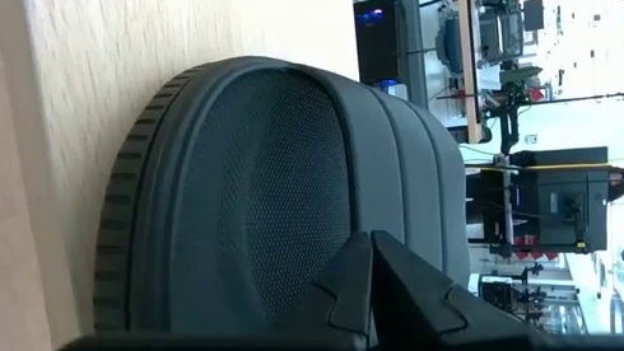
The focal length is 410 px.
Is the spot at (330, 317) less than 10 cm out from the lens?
yes
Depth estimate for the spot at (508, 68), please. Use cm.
243.4 cm
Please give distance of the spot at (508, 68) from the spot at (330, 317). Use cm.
273.6 cm
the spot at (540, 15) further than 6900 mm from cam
no
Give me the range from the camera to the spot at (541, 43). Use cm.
329.7 cm
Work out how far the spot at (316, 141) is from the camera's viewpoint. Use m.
0.118 m
